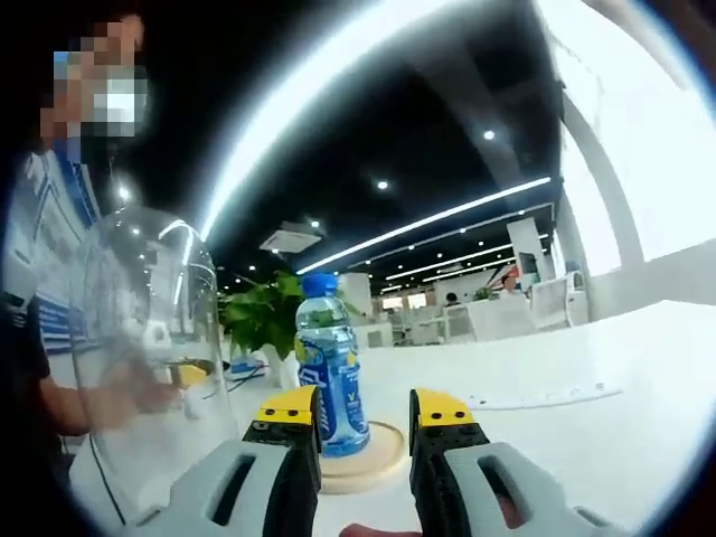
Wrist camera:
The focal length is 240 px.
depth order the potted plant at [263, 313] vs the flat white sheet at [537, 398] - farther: The potted plant.
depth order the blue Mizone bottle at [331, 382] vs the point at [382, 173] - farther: The point at [382, 173].
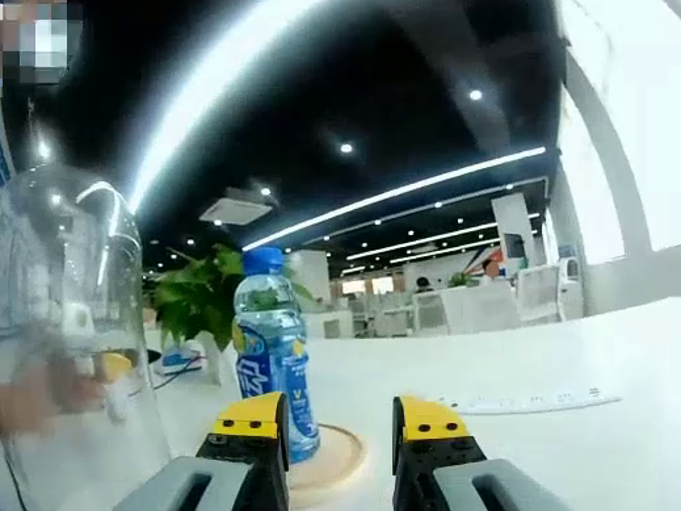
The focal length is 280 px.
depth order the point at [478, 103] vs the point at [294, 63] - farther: The point at [478, 103].
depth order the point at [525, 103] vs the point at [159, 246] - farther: The point at [159, 246].
